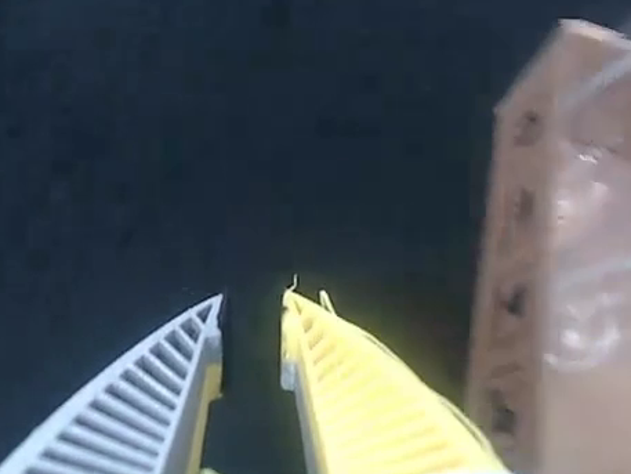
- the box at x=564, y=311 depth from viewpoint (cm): 22.3
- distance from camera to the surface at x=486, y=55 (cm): 26.0
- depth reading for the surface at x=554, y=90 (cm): 20.0
